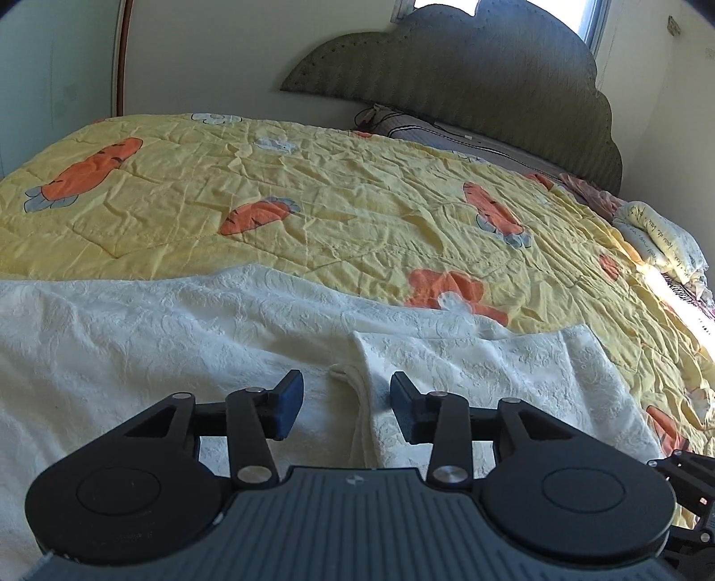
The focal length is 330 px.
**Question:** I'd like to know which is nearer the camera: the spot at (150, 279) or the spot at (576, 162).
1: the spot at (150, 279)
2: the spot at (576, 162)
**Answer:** 1

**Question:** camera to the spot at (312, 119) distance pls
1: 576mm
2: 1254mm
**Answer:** 2

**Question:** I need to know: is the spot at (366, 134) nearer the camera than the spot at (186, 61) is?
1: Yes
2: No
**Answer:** 1

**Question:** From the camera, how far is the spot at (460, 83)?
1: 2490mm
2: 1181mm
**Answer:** 2

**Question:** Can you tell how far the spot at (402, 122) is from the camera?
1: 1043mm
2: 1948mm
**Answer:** 1

